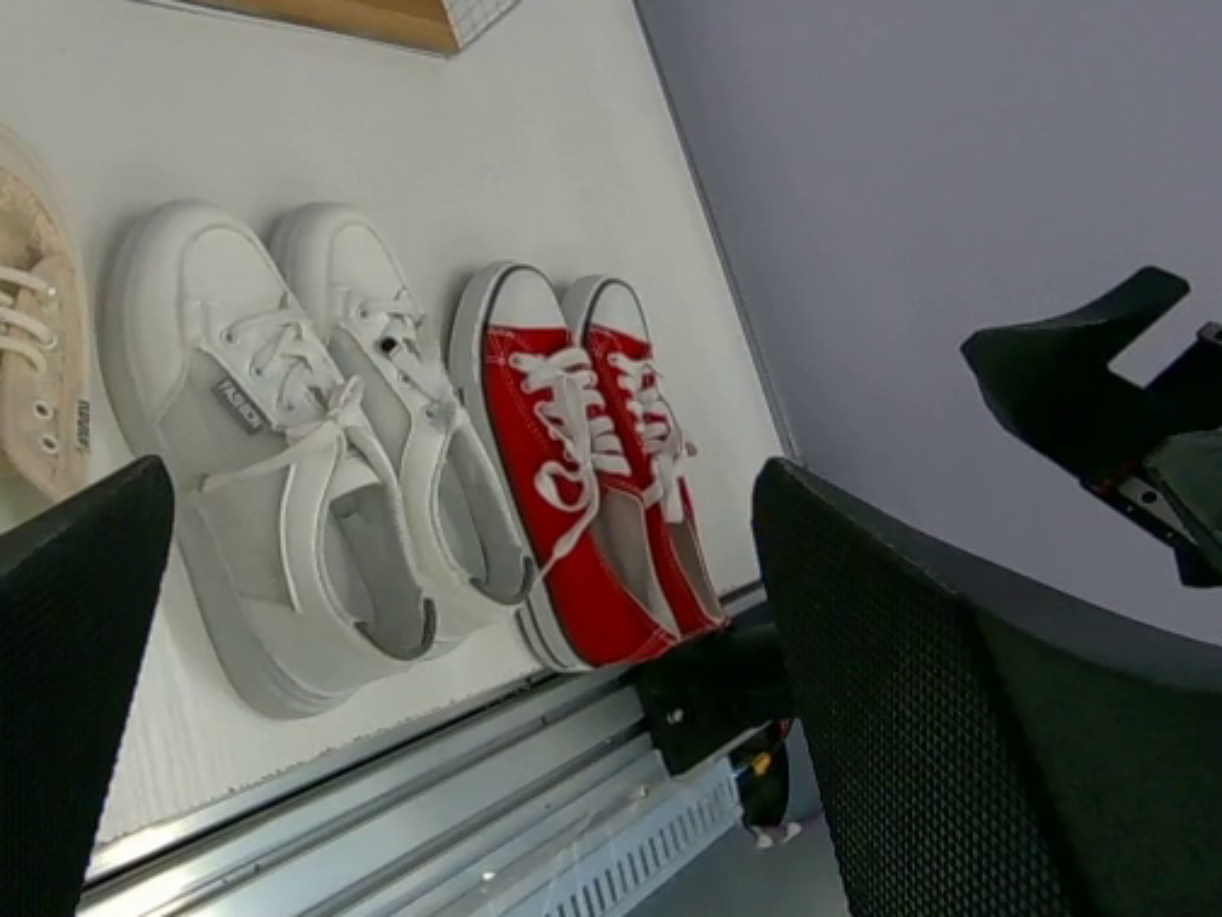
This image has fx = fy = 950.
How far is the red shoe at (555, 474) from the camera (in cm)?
55.7
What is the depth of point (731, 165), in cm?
98.4
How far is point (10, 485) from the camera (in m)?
0.334
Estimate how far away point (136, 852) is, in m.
0.369
